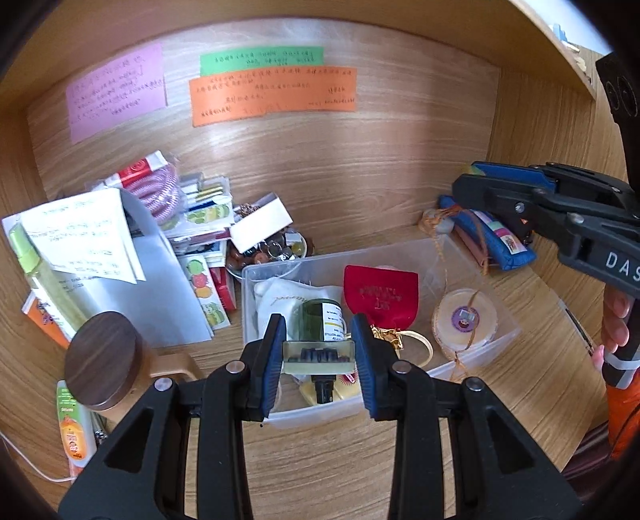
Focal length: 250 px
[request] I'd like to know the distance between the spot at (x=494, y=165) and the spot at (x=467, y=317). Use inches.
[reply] 5.8 in
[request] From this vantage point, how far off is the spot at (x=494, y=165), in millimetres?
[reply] 114 mm
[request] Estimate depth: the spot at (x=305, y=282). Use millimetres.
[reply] 284 mm
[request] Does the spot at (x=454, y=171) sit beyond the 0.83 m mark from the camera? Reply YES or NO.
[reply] NO
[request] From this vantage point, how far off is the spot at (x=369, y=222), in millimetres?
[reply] 414 mm
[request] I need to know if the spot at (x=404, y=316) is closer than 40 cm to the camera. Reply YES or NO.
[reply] YES
